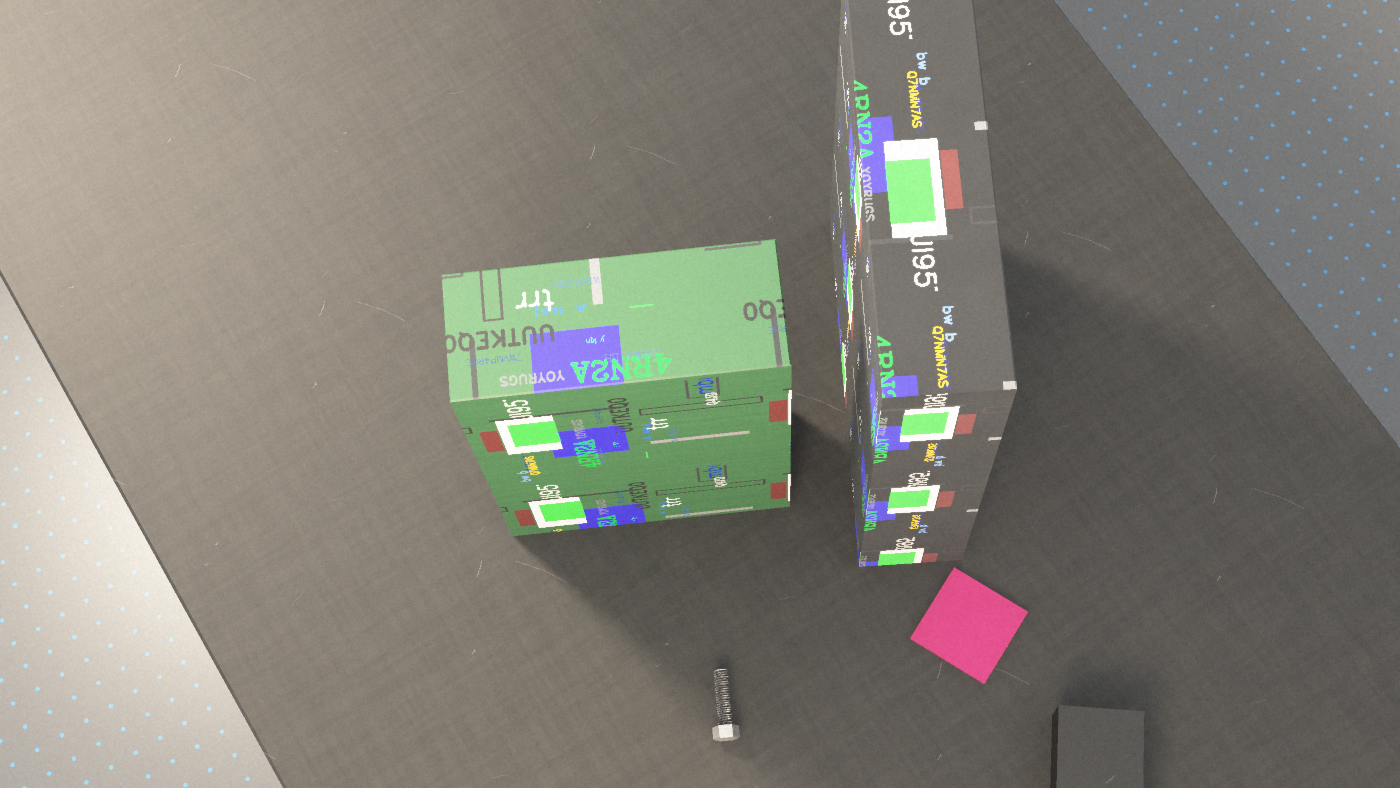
Question: How far does the tile near (969, 625) lie from the point of view of this shot?
Answer: 45.7 in

Question: Let me know whether the bolt near (724, 709) is farther from the camera than 100 in. True or false?
Answer: False

Question: Depth of the surface at (899, 367) from the viewer?
Answer: 35.5 in

